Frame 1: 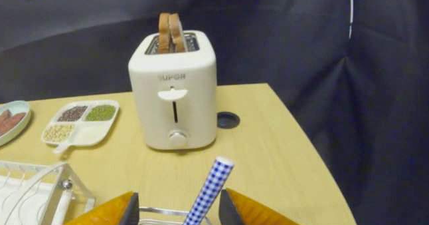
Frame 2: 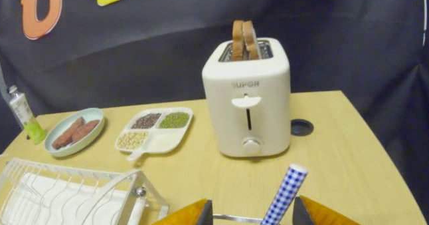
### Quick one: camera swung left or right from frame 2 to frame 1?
right

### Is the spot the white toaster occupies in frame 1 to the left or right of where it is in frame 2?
left

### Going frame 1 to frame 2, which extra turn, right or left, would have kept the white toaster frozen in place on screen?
right

